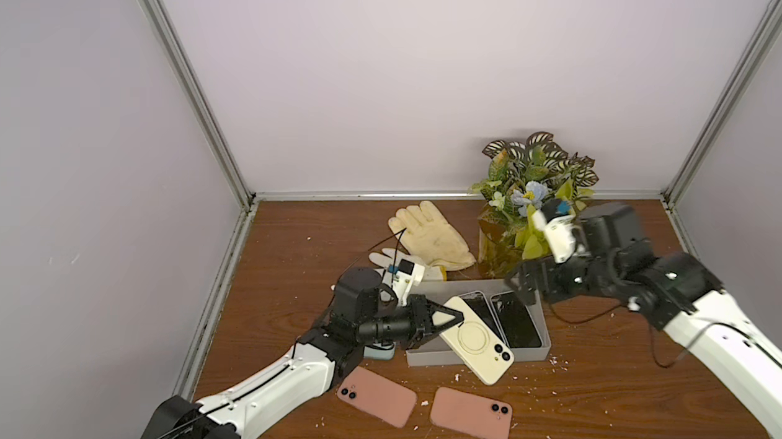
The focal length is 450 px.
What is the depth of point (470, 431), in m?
0.834
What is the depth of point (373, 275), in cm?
68.4
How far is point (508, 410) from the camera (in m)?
0.861
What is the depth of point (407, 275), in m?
0.776
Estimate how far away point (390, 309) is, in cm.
70.6
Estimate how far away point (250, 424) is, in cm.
47.4
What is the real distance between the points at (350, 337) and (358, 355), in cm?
3.1
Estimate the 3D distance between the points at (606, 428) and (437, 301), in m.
0.413
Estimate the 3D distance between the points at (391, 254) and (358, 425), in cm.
39.9
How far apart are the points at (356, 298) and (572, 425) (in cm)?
51.8
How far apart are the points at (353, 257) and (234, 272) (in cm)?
29.6
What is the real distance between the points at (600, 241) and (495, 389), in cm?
46.6
